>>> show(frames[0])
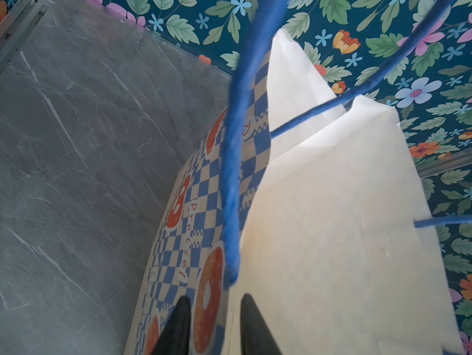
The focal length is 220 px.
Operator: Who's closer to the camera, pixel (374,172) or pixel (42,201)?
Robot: Pixel (374,172)
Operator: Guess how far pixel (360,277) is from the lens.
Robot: 18.9 centimetres
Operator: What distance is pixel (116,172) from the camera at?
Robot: 32.9 centimetres
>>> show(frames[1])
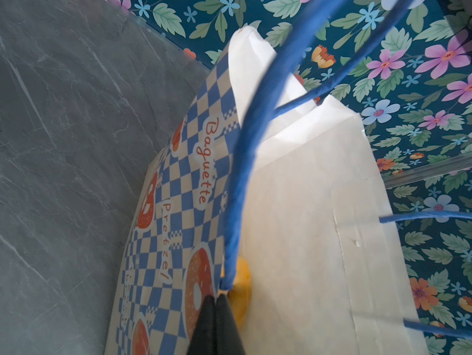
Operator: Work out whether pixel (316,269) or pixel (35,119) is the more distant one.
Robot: Pixel (35,119)
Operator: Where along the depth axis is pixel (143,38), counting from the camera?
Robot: 44.0 centimetres
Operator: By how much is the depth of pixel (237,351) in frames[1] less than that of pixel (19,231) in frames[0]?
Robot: 18.8 centimetres
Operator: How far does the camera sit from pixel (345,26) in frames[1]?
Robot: 46.2 centimetres
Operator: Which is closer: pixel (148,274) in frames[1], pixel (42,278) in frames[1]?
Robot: Pixel (148,274) in frames[1]
